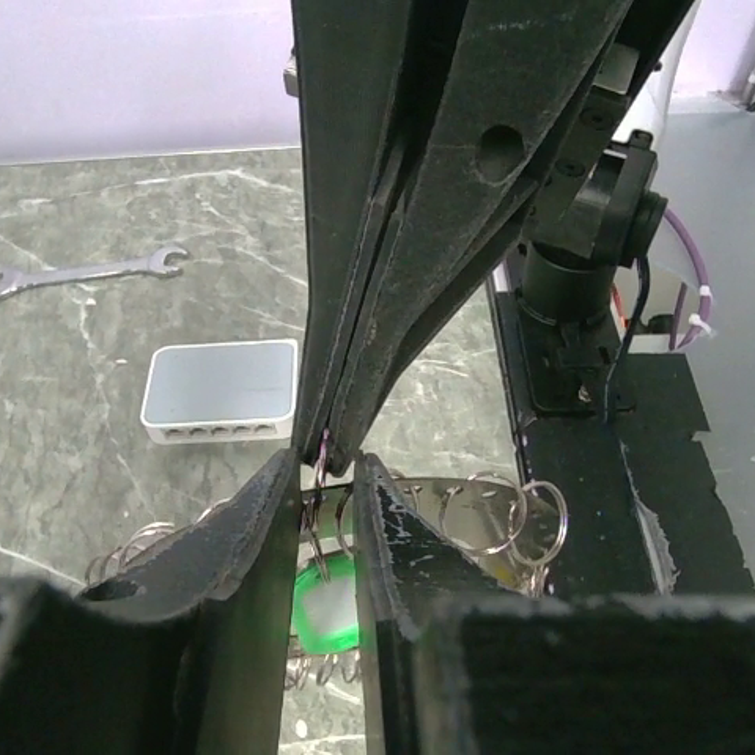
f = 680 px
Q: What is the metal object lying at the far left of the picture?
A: A wrench
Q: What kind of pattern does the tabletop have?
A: It has a grey marbled pattern with pale, irregular veins.
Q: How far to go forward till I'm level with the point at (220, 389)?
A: 20.5 centimetres
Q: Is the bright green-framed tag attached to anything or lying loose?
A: It is attached to a metal ring.
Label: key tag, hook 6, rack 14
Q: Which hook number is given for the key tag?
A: The key tag goes on hook 6.
